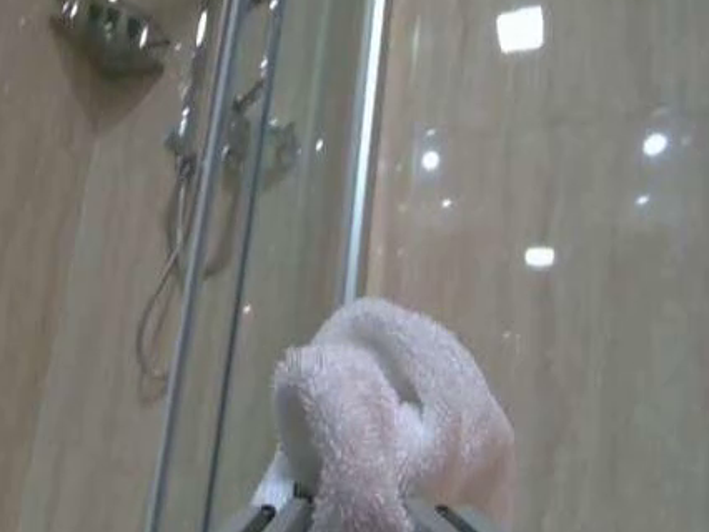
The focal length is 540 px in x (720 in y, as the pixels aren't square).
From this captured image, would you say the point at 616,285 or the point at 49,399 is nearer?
the point at 616,285

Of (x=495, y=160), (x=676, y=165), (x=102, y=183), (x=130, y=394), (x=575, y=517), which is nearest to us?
(x=575, y=517)

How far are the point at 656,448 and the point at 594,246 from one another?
11.40 inches

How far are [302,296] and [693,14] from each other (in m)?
0.88

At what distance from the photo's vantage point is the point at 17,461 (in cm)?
132.1

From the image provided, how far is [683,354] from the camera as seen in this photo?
95.1 cm

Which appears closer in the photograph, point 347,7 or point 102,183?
point 347,7

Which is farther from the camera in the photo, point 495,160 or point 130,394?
point 130,394

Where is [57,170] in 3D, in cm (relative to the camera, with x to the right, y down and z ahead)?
(-81.9, -19.8, 145.9)

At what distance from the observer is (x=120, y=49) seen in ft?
5.01

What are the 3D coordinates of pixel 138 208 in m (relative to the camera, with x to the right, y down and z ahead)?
(-0.589, -0.118, 1.459)

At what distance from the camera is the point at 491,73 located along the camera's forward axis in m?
1.21

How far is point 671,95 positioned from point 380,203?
575mm

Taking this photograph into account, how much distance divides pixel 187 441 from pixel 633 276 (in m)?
0.81

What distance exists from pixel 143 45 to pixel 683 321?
141.5cm

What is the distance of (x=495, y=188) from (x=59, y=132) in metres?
1.16

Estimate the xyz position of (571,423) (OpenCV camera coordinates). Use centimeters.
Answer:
(38.5, 21.1, 97.3)

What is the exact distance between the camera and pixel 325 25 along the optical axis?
1.17 m

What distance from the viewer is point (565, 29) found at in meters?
1.18

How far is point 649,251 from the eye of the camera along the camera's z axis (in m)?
1.01

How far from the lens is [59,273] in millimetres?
1454

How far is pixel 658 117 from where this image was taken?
3.528 ft

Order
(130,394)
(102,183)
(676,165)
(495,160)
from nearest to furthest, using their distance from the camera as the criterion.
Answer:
(676,165)
(495,160)
(130,394)
(102,183)
